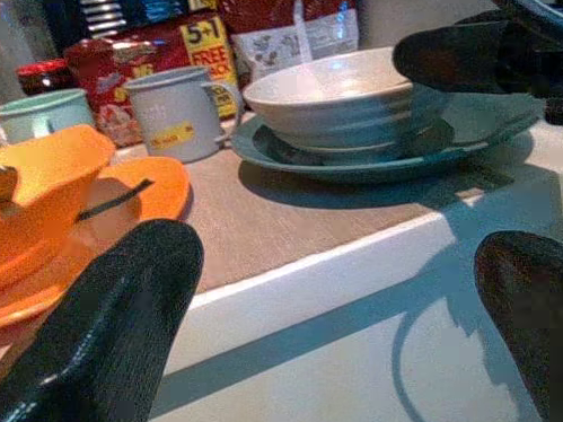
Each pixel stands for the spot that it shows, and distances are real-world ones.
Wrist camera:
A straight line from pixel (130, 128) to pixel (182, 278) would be 19.2 in long.
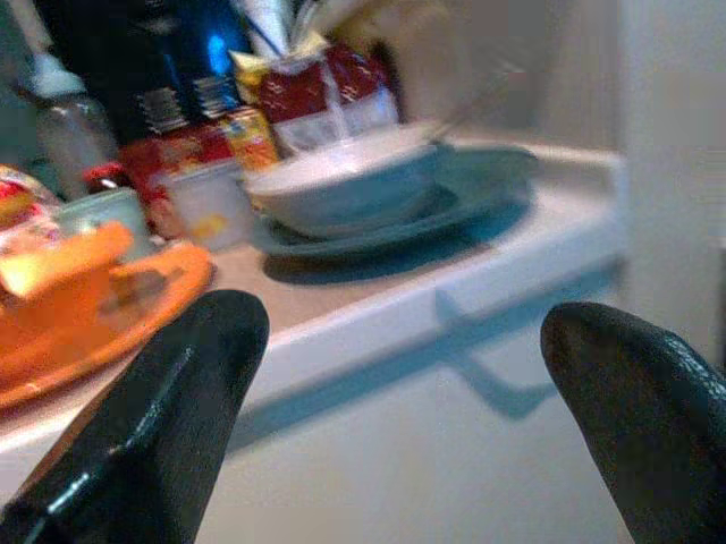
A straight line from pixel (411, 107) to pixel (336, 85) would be 3.8 in long.
